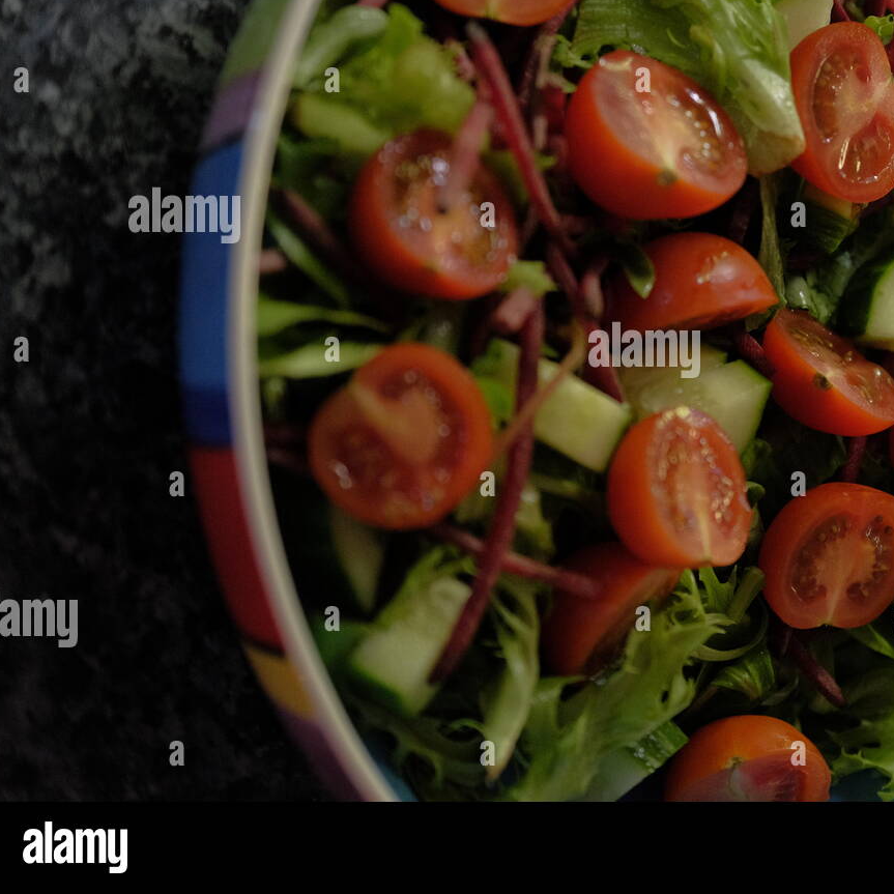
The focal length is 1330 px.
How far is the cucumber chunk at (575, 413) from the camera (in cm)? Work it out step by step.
Opposite edges: (538, 369), (631, 418)
Real size ≈ 1.7 cm
Apparent size = √((631 - 538)² + (418 - 369)²) = 105 px
Distance from the camera = focal length · real size / apparent size = 1330 · 1.7 / 105 = 21.5 cm
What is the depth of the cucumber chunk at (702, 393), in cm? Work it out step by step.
Opposite edges: (623, 373), (760, 424)
Real size ≈ 2.5 cm
Apparent size = √((760 - 623)² + (424 - 373)²) = 146 px
Distance from the camera = focal length · real size / apparent size = 1330 · 2.5 / 146 = 22.8 cm
